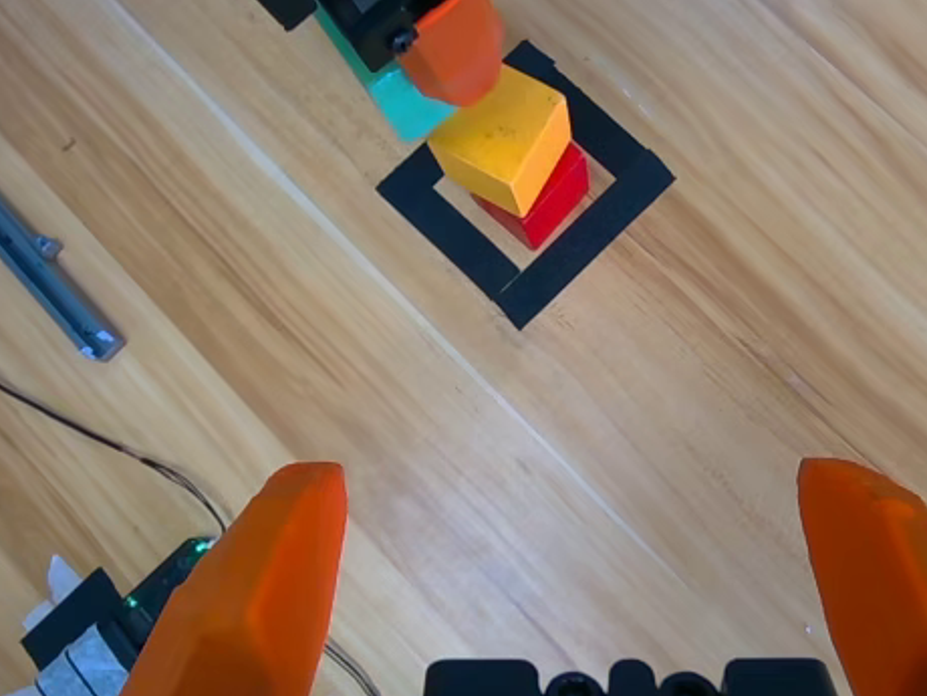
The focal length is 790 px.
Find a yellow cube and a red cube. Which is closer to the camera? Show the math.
Yellow cube: at (504, 144), depth ~ 29.6 cm
Red cube: at (567, 186), depth ~ 34.4 cm
Compare the depths: 29.6 < 34.4
Closer to the camera: yellow cube
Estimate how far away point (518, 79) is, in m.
0.297
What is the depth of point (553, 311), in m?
0.370
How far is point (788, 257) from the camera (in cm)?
36.0
